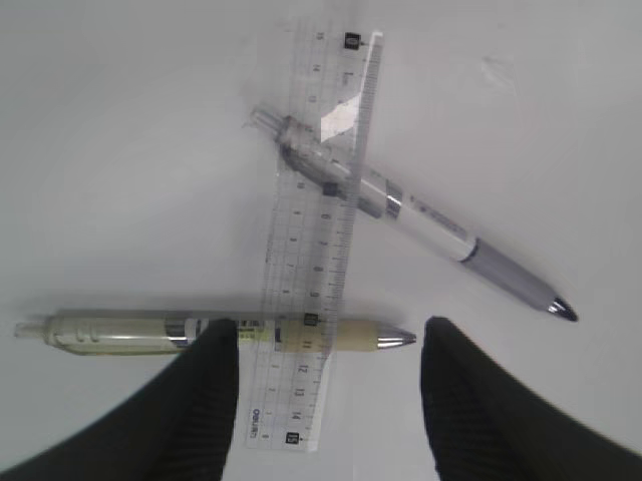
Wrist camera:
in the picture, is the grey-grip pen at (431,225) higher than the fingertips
yes
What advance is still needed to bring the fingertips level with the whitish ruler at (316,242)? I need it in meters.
0.067
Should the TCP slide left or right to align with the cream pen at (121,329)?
left
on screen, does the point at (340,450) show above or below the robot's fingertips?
below
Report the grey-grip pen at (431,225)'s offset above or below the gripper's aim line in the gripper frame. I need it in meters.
up 0.008
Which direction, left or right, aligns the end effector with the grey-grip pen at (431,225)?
right
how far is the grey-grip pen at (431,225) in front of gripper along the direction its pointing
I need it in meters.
0.067
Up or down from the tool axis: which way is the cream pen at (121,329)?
down
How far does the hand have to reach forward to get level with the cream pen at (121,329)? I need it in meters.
0.054
